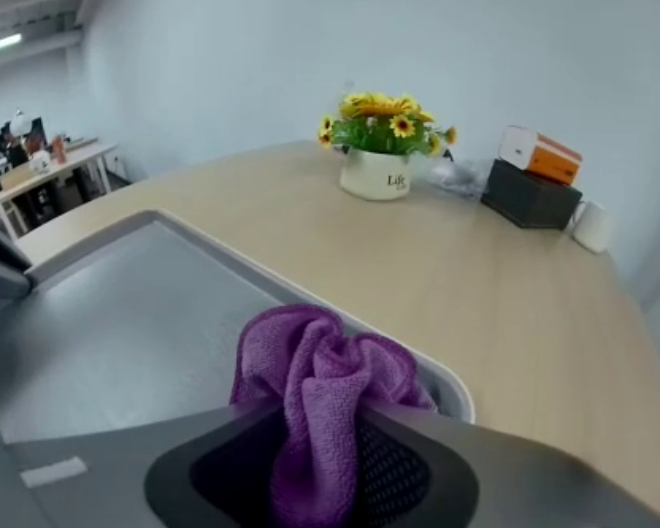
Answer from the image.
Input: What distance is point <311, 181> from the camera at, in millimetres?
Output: 456 mm
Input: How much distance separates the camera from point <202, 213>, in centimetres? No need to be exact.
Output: 32 cm
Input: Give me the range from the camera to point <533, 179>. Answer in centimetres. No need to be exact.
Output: 35 cm
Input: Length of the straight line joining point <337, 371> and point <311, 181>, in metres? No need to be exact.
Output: 0.42 m
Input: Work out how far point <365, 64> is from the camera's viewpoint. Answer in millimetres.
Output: 609 mm
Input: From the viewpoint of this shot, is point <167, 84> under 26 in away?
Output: Nope
